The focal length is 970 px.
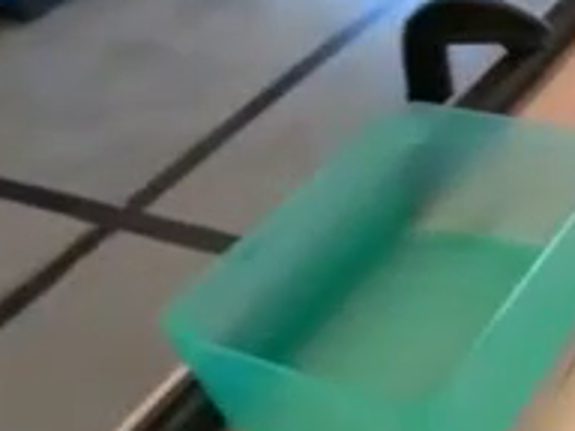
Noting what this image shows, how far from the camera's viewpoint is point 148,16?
325.3 cm

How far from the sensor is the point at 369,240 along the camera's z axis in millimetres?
483

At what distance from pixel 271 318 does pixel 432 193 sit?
0.395 ft

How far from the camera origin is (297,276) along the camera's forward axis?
447 mm

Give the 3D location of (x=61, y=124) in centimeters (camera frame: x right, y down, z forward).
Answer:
(-56.4, -22.5, 275.0)

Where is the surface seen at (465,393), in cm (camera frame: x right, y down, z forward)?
(6.3, 6.2, 33.4)

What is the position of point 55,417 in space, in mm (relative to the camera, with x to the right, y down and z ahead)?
(-393, 354, 1764)

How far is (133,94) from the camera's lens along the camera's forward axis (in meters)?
2.803

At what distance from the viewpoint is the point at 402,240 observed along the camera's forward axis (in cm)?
50.2

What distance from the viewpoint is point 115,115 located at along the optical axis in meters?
2.720

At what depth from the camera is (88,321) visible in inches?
78.20

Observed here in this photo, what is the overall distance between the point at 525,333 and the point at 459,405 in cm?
5.1

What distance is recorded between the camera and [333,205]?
0.461m

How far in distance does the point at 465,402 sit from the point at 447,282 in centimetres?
14.0

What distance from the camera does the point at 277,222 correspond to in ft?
1.422

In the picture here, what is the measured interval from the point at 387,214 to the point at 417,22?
0.203 m

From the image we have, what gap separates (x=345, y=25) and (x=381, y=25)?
0.110 metres
